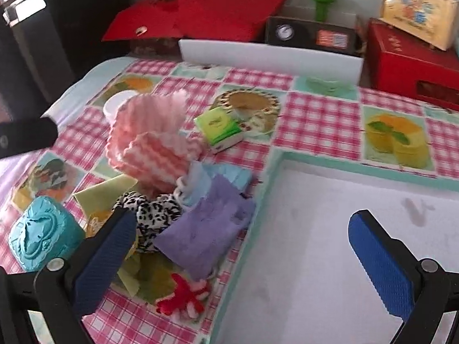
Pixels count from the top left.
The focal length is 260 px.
### Hey, how wide's the cloth at [199, 238] in cm? Answer in JSON.
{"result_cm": 5.2}

### Range to the cloth at [199, 238] in cm? Answer in JSON.
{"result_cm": 22.4}

